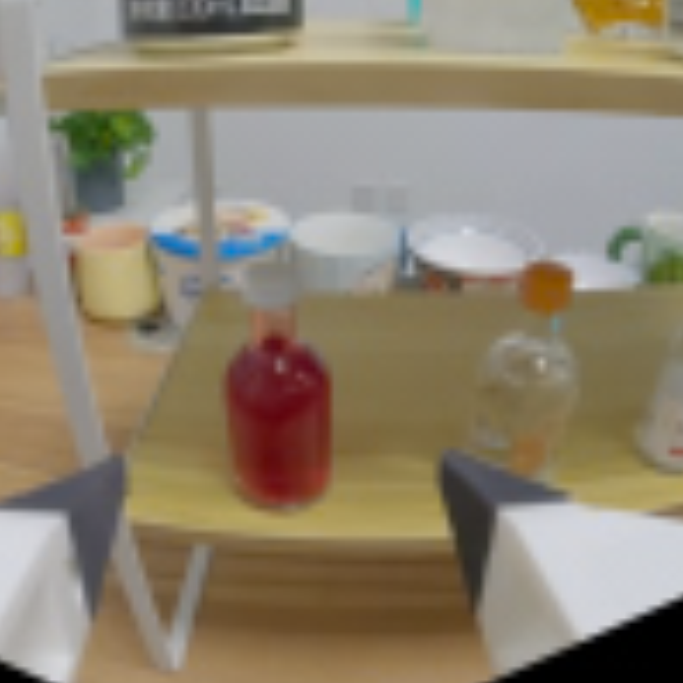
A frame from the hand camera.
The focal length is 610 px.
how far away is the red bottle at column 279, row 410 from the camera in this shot It's about 20.5 cm away.
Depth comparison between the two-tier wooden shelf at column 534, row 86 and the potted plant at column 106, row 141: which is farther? Looks like the potted plant.
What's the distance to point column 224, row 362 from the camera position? Depth: 31.8 cm.
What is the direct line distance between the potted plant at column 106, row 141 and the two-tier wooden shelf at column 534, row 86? 131.4 cm
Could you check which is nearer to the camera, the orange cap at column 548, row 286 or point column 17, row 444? The orange cap at column 548, row 286, it seems.
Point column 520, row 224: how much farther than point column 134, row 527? About 185.4 cm.
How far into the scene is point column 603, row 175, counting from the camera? Estimated at 198.5 cm.
